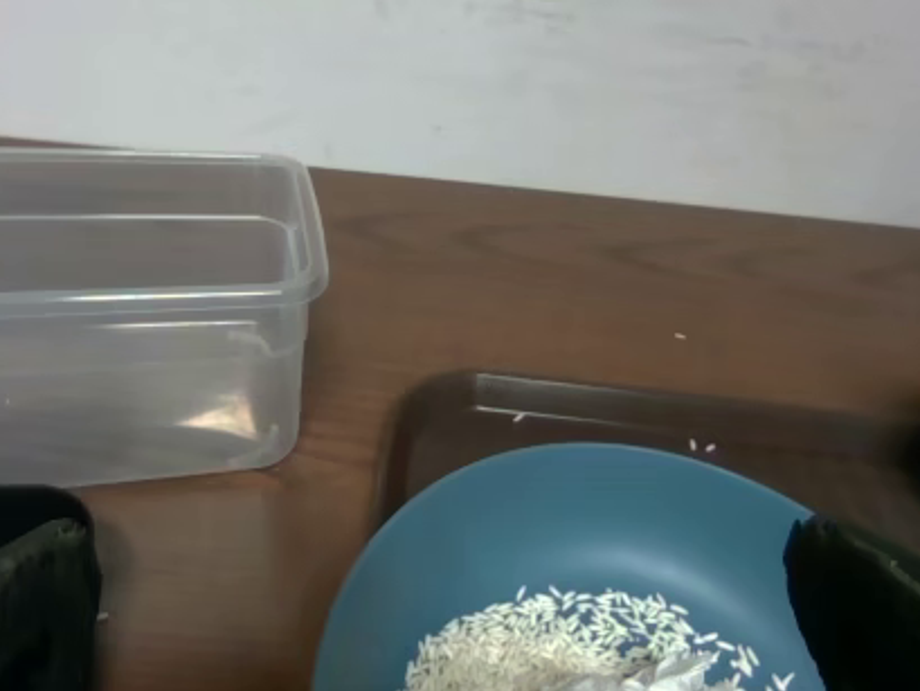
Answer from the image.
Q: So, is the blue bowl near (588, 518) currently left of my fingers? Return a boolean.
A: false
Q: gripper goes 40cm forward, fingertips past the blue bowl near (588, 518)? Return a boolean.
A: true
